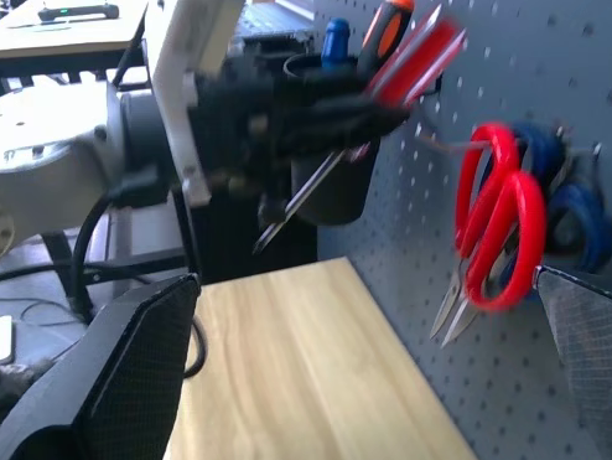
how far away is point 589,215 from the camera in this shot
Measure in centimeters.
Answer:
About 20.7 cm.
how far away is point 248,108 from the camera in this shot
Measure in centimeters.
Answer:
About 22.3 cm.
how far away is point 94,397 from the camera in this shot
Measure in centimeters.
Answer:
About 6.4 cm.
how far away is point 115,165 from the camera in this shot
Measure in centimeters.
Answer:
About 22.4 cm.
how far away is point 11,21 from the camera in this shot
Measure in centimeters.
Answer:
About 130.4 cm.
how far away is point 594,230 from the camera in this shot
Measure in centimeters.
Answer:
About 20.6 cm.
